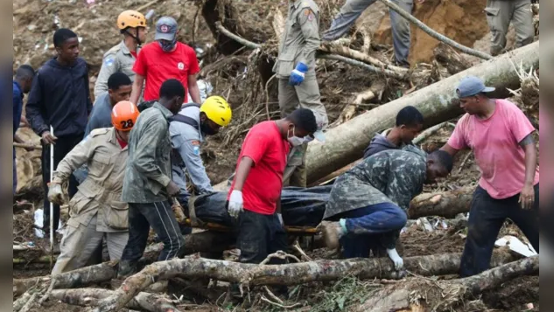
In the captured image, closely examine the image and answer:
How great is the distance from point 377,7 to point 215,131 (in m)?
10.6

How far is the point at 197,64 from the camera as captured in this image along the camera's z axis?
57.4 ft

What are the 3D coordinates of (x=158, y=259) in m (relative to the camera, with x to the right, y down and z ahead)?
(-0.96, 0.84, 13.33)

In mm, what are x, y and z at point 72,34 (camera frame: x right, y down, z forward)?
(-2051, -1218, 16452)

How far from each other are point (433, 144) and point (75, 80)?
4.13 m

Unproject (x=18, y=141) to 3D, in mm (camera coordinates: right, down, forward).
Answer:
(-3167, -183, 20155)

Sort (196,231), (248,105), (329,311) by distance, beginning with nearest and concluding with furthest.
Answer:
(329,311) < (196,231) < (248,105)

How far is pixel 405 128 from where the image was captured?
1274 cm

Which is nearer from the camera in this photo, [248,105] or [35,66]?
[248,105]

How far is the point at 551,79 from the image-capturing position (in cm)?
382

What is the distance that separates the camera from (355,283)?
1210cm

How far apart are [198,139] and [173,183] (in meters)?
0.92

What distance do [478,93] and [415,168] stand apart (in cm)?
71

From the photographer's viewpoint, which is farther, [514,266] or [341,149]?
[341,149]

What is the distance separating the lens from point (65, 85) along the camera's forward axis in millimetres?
16874

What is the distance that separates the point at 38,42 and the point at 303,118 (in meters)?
14.8

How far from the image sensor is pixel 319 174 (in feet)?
56.0

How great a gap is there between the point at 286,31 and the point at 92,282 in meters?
5.96

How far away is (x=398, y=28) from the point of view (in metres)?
20.6

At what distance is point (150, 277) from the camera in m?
11.0

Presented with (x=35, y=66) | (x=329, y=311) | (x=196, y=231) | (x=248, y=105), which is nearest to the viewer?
(x=329, y=311)

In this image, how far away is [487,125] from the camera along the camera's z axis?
12063 mm

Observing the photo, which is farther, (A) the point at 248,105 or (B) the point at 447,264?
(A) the point at 248,105
